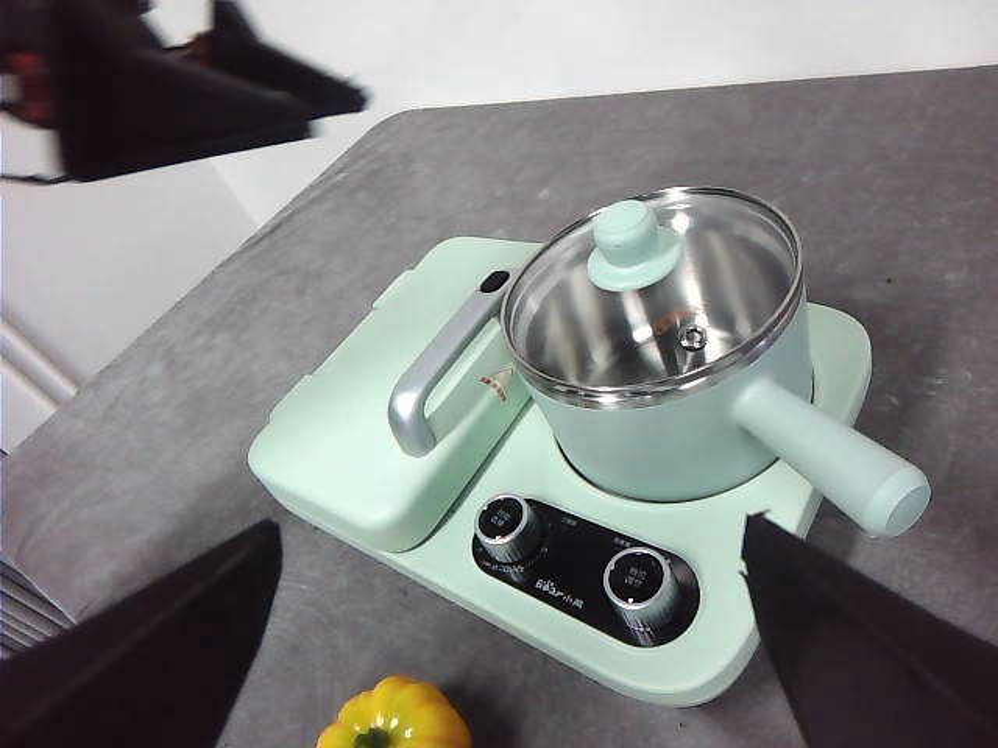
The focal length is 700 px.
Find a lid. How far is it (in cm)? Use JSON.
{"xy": [663, 292], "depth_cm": 36.9}
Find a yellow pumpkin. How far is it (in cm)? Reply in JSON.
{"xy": [407, 712], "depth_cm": 35.4}
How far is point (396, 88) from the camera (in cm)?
106.3
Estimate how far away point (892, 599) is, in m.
0.09
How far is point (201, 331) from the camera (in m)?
0.83
